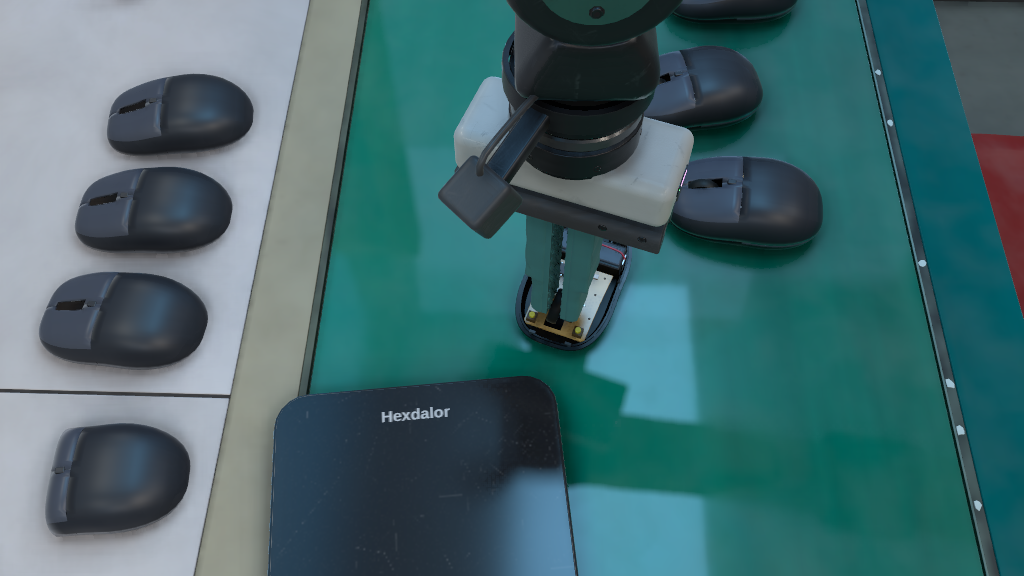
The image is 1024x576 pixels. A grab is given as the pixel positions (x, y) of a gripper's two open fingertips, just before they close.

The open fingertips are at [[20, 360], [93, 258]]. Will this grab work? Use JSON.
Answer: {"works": false, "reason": "slips"}

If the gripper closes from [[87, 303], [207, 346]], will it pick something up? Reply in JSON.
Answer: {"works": false, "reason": "finger_hits_object"}

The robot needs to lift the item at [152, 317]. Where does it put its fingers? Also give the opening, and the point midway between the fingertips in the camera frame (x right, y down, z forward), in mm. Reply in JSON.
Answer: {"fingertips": [[103, 381], [141, 270]], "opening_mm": 81, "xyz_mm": [-251, 23, 570]}

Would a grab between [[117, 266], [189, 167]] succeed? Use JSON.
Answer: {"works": true}

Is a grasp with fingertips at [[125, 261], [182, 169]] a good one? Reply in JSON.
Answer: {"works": true}

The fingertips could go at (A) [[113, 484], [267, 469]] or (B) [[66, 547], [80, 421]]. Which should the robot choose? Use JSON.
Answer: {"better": "B", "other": "finger_hits_object"}

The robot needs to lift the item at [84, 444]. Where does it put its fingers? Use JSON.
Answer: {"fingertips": [[44, 482], [198, 476]]}

